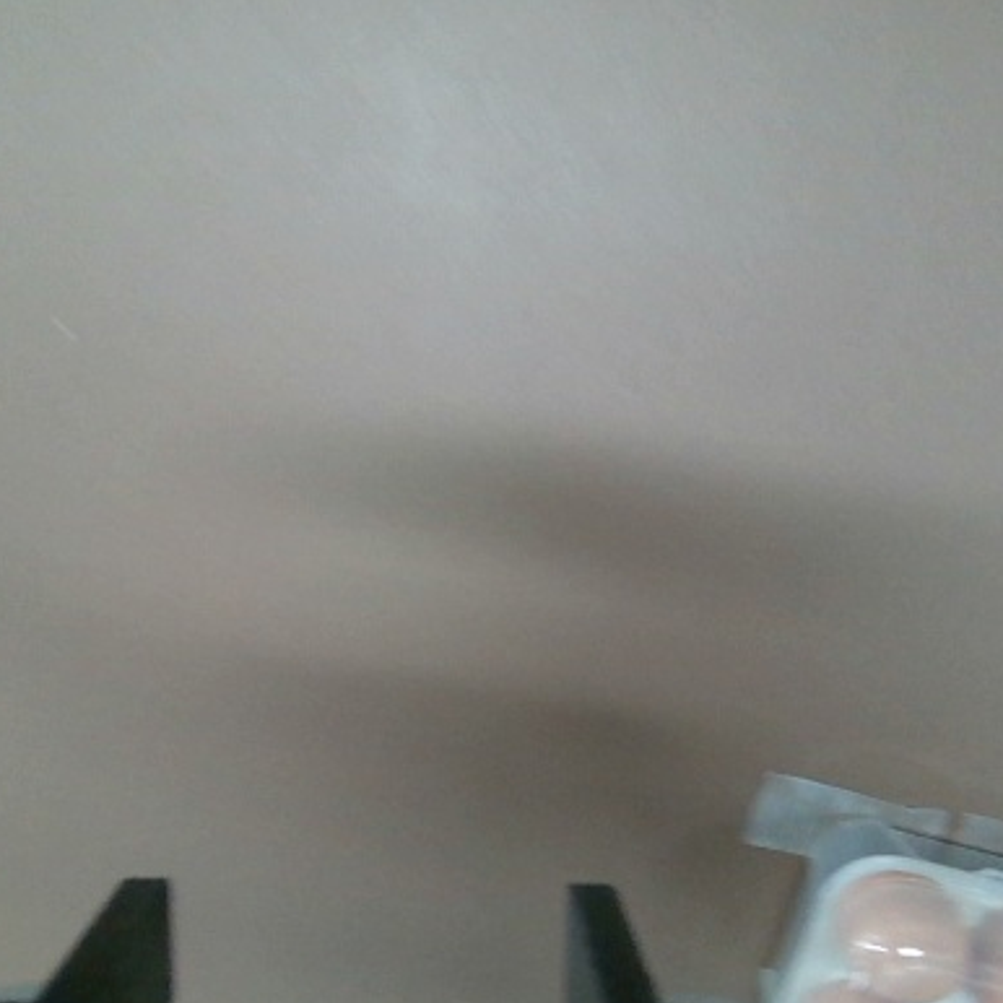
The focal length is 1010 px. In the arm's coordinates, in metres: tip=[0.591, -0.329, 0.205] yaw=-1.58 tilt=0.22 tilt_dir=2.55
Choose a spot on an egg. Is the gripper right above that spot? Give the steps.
Egg: pixel (900, 931)
Where the gripper would land: (472, 563)
Offset right in the image ≈ 0.144 m
Offset up in the image ≈ -0.110 m
Image right, in the arm's axes = (cos(yaw), sin(yaw)) = (cos(-1.58), sin(-1.58)) = (-0.009, -1.000)
Image up, in the arm's axes = (-sin(yaw), cos(yaw)) = (1.000, -0.009)
Move = offset right · image right + offset up · image up = 0.144 · (-0.009, -1.000) + (-0.110) · (1.000, -0.009) = (-0.111, -0.143) m
Target = tip + move = (0.591, -0.329) + (-0.111, -0.143) = (0.480, -0.472) m
Distance to move = √((-0.111)² + (-0.143)²) = 0.181 m
Lined up (within 0.02 m)? 0.181 ≥ 0.02, so no
